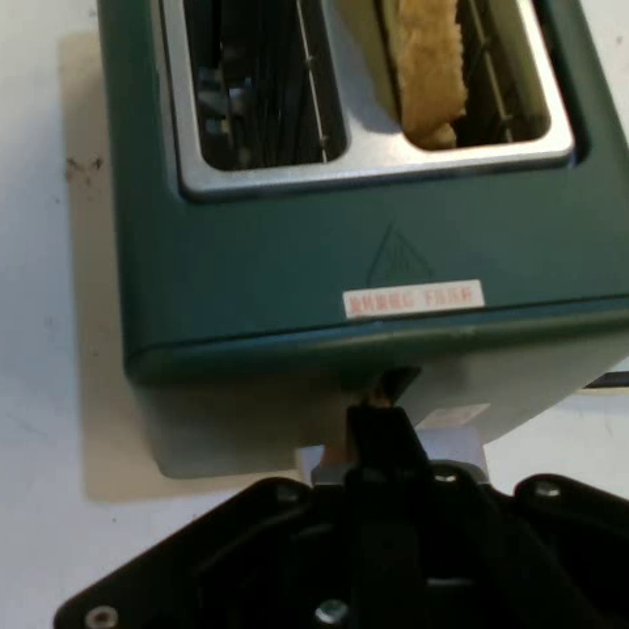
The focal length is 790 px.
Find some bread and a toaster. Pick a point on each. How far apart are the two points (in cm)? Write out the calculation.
Bread: at (430, 66), depth ~ 18.1 cm
Toaster: at (341, 262), depth ~ 17.6 cm
Gap across the image ~ 4.9 cm
Depth gap = 18.1 - 17.6 = 0.5 cm
Straight-line distance = sqrt(gap across the image**2 + depth gap**2) = sqrt(4.9**2 + 0.5**2) = 4.9 cm
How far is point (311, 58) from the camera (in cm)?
20.8
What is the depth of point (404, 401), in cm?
21.2
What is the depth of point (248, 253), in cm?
17.7
